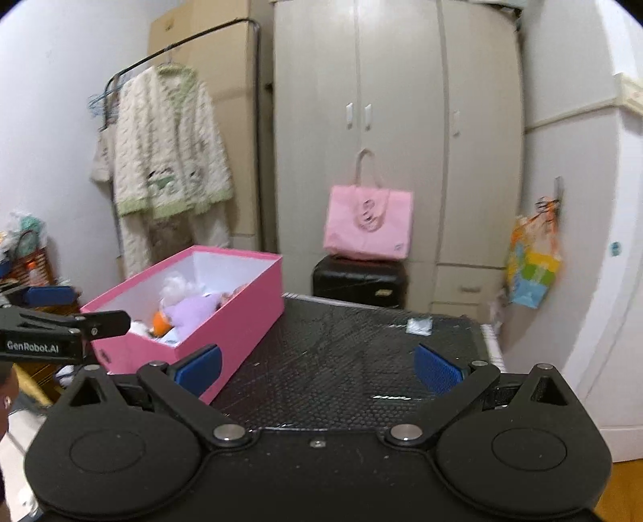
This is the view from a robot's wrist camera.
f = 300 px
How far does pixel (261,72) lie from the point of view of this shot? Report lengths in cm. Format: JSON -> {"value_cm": 120.5}
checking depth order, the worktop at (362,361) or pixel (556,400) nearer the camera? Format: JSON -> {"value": "pixel (556,400)"}
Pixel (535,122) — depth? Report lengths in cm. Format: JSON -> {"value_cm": 82.3}
